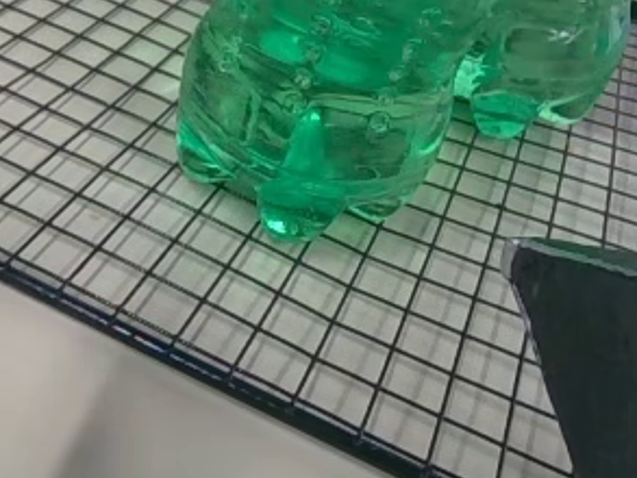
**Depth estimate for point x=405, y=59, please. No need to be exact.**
18 cm

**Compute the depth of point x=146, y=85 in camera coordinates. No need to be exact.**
25 cm

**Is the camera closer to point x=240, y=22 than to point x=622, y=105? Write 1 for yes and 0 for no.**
1

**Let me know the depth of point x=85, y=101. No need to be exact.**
23 cm

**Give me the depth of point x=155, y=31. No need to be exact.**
27 cm

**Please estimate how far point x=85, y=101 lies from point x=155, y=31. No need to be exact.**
5 cm

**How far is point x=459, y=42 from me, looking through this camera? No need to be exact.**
18 cm

